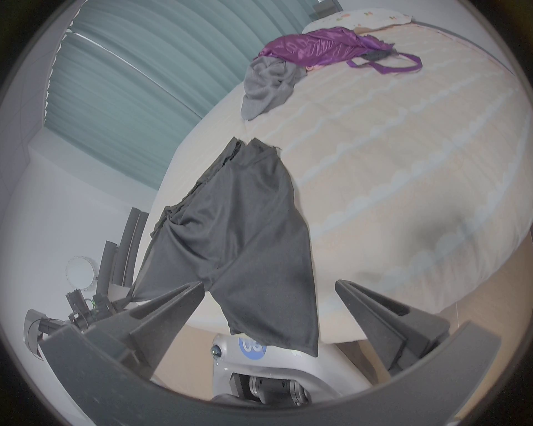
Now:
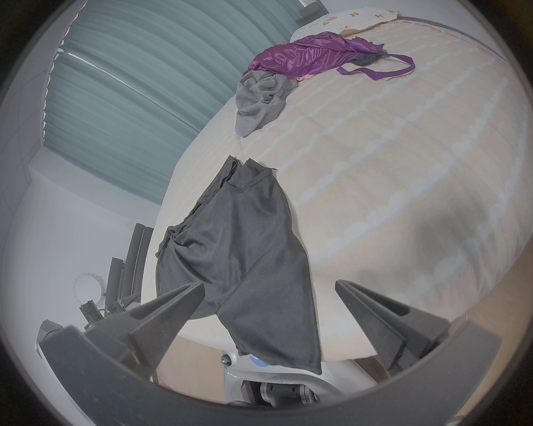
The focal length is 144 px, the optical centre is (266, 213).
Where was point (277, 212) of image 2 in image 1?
[279, 188]
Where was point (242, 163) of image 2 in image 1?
[246, 143]
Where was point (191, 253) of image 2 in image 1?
[187, 231]
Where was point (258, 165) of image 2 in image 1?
[263, 144]
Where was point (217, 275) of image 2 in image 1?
[213, 252]
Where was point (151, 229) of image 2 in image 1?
[146, 214]
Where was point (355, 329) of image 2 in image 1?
hidden
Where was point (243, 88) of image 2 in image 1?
[253, 71]
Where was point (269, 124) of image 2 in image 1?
[276, 108]
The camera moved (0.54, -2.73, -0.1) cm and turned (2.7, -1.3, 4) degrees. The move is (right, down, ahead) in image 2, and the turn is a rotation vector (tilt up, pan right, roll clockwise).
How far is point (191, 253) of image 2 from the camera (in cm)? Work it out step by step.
Match in image 1: (187, 231)
Lens distortion: too large to triangulate
Depth ≈ 32.9 cm
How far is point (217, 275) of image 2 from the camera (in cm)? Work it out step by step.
Match in image 1: (213, 252)
Lens distortion: too large to triangulate
Depth ≈ 23.8 cm
